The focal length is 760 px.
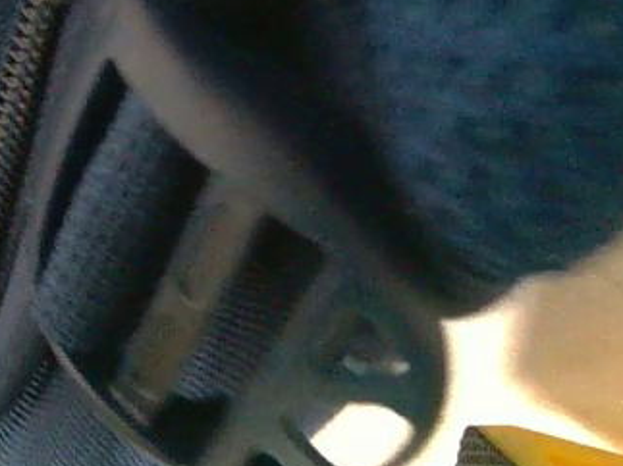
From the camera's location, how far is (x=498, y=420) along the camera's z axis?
0.364 feet

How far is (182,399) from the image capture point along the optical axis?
0.083 m

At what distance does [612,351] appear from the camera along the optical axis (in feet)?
0.328

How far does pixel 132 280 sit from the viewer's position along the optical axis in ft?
0.260

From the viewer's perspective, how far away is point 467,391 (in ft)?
0.368

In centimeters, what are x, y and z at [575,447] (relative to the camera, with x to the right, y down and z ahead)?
(2.8, 2.3, 8.8)

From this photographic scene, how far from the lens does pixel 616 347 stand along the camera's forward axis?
100mm

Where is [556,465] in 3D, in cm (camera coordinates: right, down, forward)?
(2.5, 2.4, 8.4)

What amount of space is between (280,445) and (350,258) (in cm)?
2.5

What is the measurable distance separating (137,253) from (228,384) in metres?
0.017

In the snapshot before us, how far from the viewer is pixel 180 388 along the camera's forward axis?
0.271ft

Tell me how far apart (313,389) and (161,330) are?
0.056ft

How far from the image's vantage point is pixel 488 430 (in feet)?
0.300

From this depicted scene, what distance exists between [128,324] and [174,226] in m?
0.014

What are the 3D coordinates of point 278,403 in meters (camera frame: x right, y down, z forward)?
(-0.004, 0.018, 0.081)

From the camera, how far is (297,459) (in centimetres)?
8.5

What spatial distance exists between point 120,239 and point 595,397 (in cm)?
6.4

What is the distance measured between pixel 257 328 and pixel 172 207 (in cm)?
1.5
